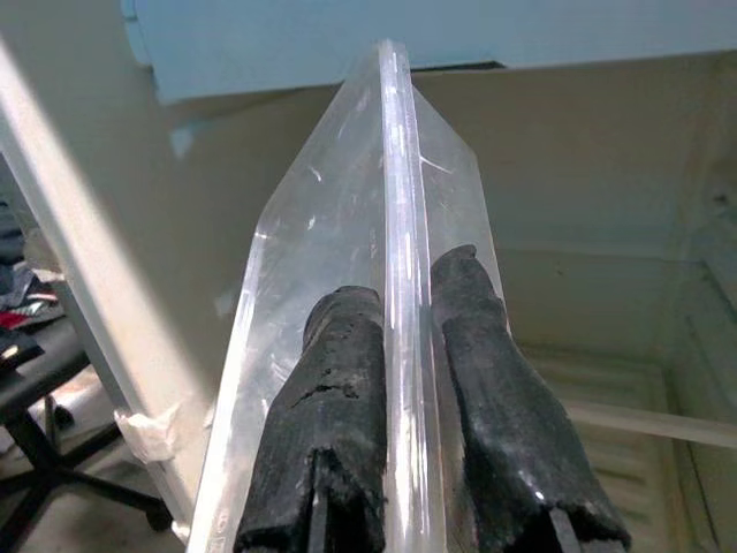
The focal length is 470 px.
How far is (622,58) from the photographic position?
0.189 m

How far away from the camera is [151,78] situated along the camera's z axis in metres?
0.290

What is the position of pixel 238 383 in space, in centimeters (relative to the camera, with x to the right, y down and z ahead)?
(-4.1, 3.6, 15.0)

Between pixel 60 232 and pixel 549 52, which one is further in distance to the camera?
pixel 60 232

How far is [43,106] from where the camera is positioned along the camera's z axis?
0.239m

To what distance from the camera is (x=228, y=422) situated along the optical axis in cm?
14.3

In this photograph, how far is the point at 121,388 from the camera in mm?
302

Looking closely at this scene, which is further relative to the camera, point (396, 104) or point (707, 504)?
point (707, 504)

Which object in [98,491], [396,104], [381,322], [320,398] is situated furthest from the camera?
[98,491]

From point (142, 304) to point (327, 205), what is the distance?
197 mm

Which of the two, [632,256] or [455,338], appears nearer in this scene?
[455,338]

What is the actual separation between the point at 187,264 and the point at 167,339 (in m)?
0.054

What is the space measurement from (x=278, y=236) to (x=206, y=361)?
0.699 ft

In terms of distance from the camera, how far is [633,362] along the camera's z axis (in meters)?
0.500

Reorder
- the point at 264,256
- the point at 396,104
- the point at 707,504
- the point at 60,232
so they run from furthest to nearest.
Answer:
the point at 707,504 → the point at 60,232 → the point at 264,256 → the point at 396,104

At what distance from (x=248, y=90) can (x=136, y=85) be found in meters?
0.075

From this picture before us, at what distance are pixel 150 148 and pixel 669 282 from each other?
0.480 meters

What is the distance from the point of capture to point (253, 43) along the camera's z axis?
0.246m

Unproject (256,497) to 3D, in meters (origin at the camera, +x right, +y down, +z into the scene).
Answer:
(-0.013, 0.027, 0.056)

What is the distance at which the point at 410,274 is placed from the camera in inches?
3.50

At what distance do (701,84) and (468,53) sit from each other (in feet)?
0.994

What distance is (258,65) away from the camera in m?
0.253

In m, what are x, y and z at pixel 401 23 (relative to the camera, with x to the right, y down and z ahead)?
(0.016, -0.113, 0.210)
